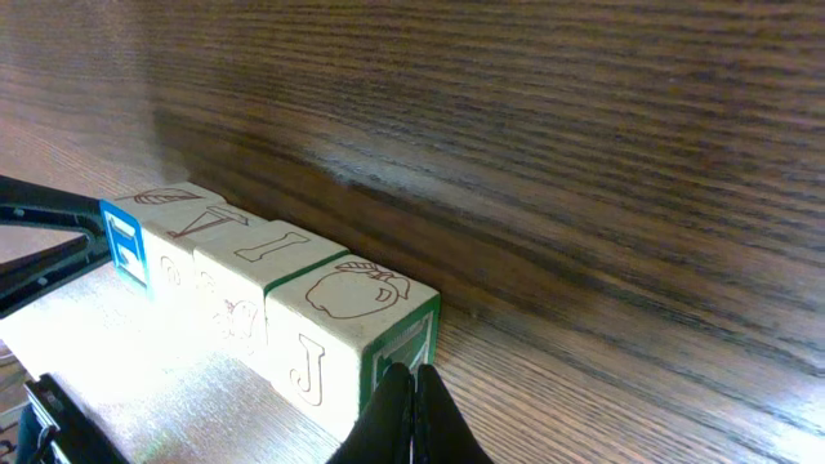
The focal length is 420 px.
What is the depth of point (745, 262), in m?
0.068
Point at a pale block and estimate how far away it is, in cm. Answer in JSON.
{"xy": [351, 313], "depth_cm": 9.1}
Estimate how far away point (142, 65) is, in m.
0.160
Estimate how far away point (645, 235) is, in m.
0.076
